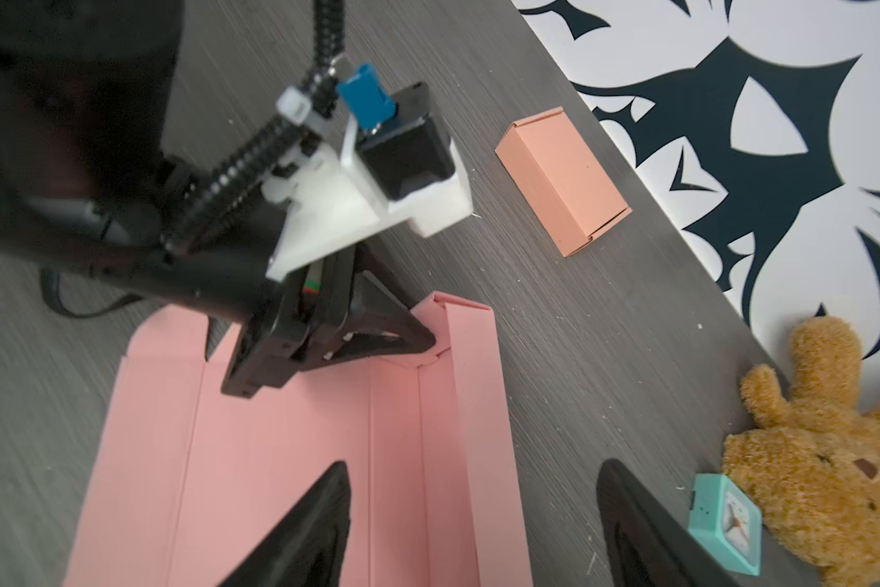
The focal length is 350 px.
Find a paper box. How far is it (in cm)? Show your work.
Location: (210, 462)
Endpoints: (102, 440), (511, 440)
Size in pixels = 511 - 102 = 409 px
Real size ~ 22.3 cm
Depth = focal length * real size / size in pixels = 350 * 22.3 / 409 = 19.1 cm
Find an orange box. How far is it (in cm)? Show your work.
Location: (547, 158)
Endpoints: (520, 120), (599, 236)
Size in pixels = sqrt((599 - 520)**2 + (236 - 120)**2) = 140 px
Real size ~ 15.3 cm
Depth = focal length * real size / size in pixels = 350 * 15.3 / 140 = 38.2 cm
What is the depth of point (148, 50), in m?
0.086
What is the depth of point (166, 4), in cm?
9.2
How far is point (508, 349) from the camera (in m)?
0.328
